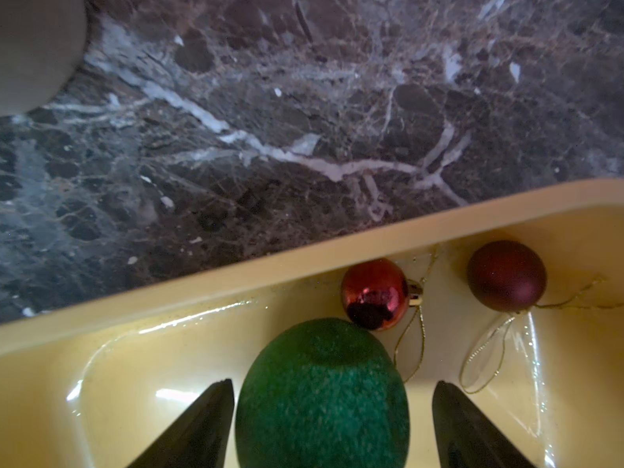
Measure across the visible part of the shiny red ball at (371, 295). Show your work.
Physical span ≈ 2.6 cm
Endpoints: (342, 299), (409, 291)
Span in pixels = √((409 - 342)² + (299 - 291)²) = 67 px
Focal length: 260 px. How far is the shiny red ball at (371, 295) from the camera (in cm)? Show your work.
Distance = focal length · physical span / span in pixels = 260 · 2.6 / 67 = 10.1 cm
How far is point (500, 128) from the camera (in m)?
0.12
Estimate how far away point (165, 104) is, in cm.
11.4
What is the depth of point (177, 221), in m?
0.12
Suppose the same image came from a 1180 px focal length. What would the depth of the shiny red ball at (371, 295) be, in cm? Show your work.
Distance = focal length · physical span / span in pixels = 1180 · 2.6 / 67 = 45.8 cm
